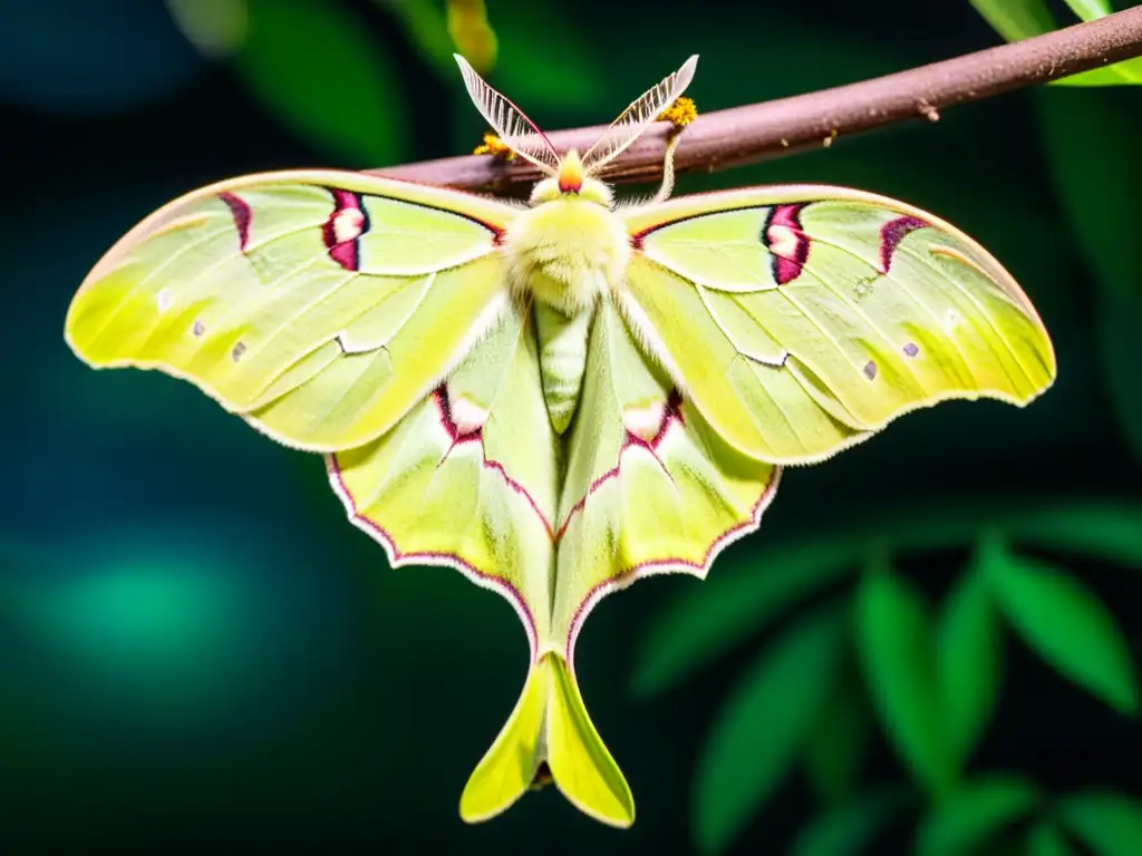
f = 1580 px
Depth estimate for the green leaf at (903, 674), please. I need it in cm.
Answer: 22.6
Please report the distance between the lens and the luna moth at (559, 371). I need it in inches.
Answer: 6.9
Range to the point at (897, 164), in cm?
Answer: 26.3
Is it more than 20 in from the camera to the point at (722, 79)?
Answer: No
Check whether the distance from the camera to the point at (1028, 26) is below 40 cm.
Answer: Yes
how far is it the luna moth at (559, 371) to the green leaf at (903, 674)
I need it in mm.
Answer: 82
